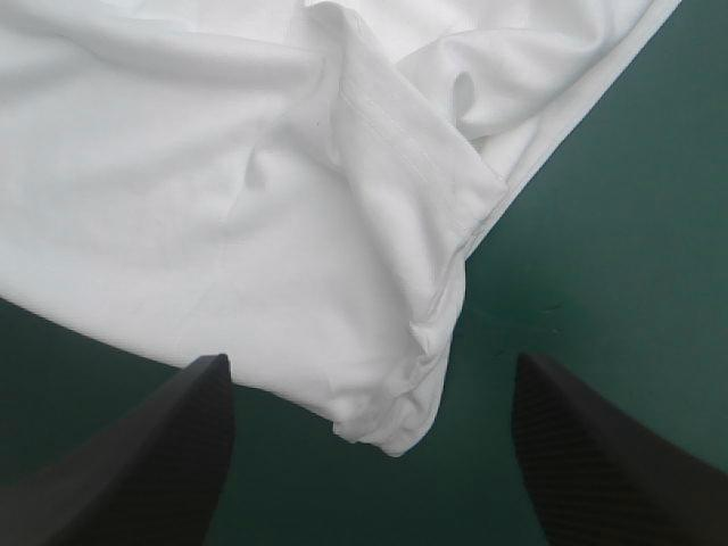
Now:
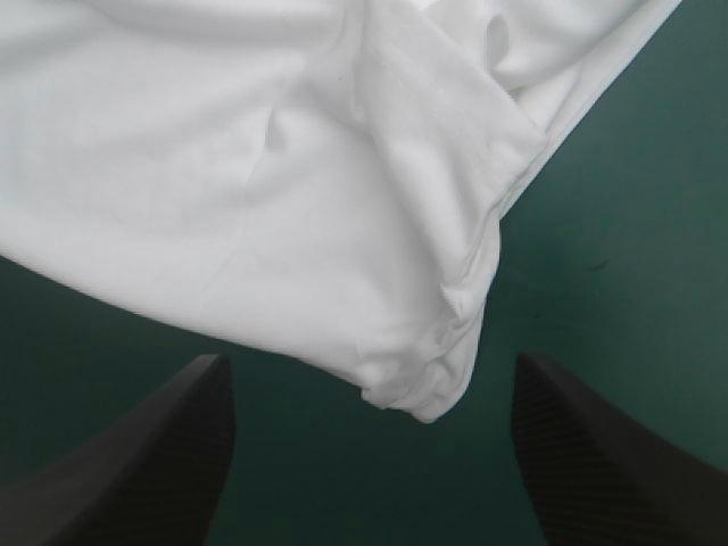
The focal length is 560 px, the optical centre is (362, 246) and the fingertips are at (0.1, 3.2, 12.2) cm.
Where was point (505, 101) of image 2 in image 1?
[469, 151]
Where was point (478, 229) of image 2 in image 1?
[444, 270]
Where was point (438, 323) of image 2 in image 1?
[406, 359]
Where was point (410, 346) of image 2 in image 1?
[380, 381]
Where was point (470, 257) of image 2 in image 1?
[437, 297]
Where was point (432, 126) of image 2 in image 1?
[403, 172]
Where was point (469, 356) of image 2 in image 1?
[435, 391]
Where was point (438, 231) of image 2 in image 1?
[407, 271]
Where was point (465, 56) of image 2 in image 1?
[433, 109]
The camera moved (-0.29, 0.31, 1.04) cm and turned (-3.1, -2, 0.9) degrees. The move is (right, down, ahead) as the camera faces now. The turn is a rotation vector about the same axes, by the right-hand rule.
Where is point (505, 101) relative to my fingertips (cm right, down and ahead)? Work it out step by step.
In image 1: (469, 151)
Lens distortion: small
With the camera's turn undone = (469, 151) rotated by (3.1, 2, -0.9) degrees = (489, 117)
Disparity in x = 489 - 505 = -16 px
Pixels from centre = 489 - 362 = 127 px
Depth = (focal length * move right - pixels from centre * move ahead) / disparity = (560 * (-0.29) - 127 * 1.04) / (-16) = (-162.4 - 132.08) / (-16) = -294.48 / (-16) = 18.4 cm
Right of the camera = (x - centre x) * depth / focal length = (505 - 362) * 18.4 / 560 = 4.7 cm
Down from the camera = (y - centre y) * depth / focal length = (101 - 246) * 18.4 / 560 = -4.8 cm
Offset = (right, down, depth) - fingertips = (4.7, -4.8, 18.4) - (0.1, 3.2, 12.2) = (4.6, -8.0, 6.2) cm
Is that point where the fingertips would close? no
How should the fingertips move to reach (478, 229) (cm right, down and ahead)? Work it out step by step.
In image 1: (444, 270)
Lens distortion: small
With the camera's turn undone = (444, 270) rotated by (3.1, 2, -0.9) degrees = (464, 238)
Disparity in x = 464 - 478 = -14 px
Pixels from centre = 464 - 362 = 102 px
Depth = (focal length * move right - pixels from centre * move ahead) / disparity = (560 * (-0.29) - 102 * 1.04) / (-14) = (-162.4 - 106.08) / (-14) = -268.48 / (-14) = 19.2 cm
Right of the camera = (x - centre x) * depth / focal length = (478 - 362) * 19.2 / 560 = 4.0 cm
Down from the camera = (y - centre y) * depth / focal length = (229 - 246) * 19.2 / 560 = -0.6 cm
Offset = (right, down, depth) - fingertips = (4.0, -0.6, 19.2) - (0.1, 3.2, 12.2) = (3.9, -3.8, 7.0) cm
Is that point where the fingertips would close? no
